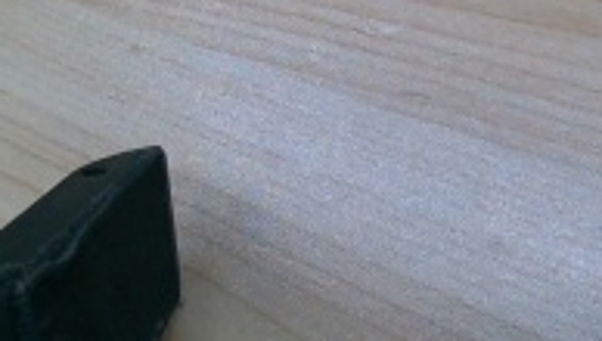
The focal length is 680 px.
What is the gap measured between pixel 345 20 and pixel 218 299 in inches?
2.16

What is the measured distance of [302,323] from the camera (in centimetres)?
10.1

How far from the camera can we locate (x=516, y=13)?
0.12 meters

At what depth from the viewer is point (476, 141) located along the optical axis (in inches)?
4.33

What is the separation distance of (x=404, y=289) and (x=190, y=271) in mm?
33

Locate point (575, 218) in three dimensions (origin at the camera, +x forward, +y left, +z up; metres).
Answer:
(0.102, -0.043, -0.008)

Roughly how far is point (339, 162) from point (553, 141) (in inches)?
1.41

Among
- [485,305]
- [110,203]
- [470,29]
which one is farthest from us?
[470,29]

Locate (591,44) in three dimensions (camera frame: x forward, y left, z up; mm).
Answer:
(115, -52, 23)

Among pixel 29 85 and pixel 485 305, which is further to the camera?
pixel 29 85

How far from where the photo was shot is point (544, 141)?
0.11m

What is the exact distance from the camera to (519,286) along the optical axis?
98mm

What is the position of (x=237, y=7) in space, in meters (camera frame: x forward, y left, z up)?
(0.128, 0.011, 0.030)

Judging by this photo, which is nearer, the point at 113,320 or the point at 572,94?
the point at 113,320

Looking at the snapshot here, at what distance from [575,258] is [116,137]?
7.8 cm

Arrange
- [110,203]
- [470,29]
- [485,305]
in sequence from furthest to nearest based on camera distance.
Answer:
[470,29] → [485,305] → [110,203]

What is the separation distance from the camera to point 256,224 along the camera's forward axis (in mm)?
109

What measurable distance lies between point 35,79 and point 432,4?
2.85 inches

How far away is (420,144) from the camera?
0.11 metres

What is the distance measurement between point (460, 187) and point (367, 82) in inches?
1.00

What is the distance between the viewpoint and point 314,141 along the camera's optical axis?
11.4 cm

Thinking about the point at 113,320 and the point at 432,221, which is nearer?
the point at 113,320

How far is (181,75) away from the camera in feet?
0.40
